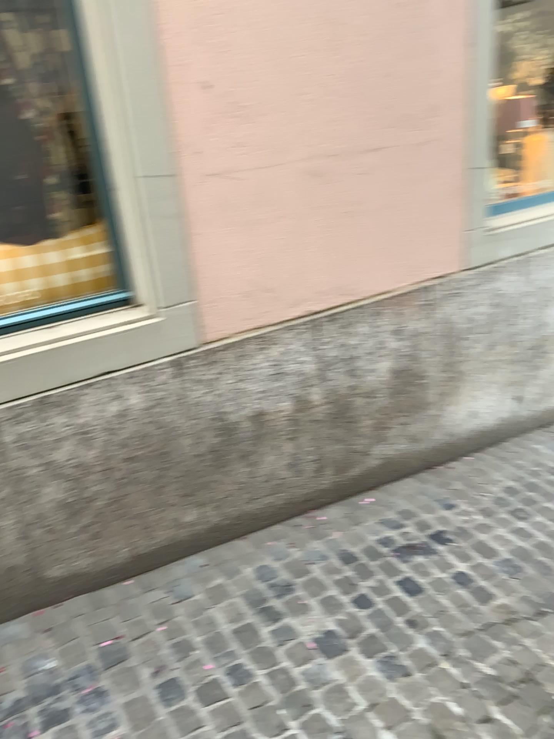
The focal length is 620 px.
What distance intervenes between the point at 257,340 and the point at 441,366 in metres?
1.00

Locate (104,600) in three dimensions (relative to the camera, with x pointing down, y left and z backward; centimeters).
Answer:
(85, 61, -219)

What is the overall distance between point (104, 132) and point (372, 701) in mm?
2011

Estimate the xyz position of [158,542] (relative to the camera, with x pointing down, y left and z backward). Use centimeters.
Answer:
(69, 44, -234)

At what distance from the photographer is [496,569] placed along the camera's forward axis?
2.36m

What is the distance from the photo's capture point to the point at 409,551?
96.5 inches

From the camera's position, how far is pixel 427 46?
92.4 inches

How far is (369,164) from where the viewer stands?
7.77ft

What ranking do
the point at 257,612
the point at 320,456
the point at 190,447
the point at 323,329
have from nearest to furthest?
1. the point at 257,612
2. the point at 190,447
3. the point at 323,329
4. the point at 320,456

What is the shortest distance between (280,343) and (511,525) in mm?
1265

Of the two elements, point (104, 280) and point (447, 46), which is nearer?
point (104, 280)

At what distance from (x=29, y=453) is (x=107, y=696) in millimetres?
776

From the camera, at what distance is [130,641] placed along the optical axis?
2.02 meters

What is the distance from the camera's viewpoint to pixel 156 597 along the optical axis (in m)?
2.20

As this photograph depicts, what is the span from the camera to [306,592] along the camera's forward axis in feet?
7.32

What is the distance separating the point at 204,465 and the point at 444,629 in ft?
3.34

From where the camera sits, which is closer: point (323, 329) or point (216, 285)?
point (216, 285)

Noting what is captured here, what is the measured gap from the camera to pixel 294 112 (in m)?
2.15

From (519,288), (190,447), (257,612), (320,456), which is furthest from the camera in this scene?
(519,288)

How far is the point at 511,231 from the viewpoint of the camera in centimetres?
286

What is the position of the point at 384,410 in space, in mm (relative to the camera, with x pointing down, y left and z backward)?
(216, -482, -2750)

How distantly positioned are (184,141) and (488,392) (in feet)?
6.39

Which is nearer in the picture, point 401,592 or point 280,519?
point 401,592
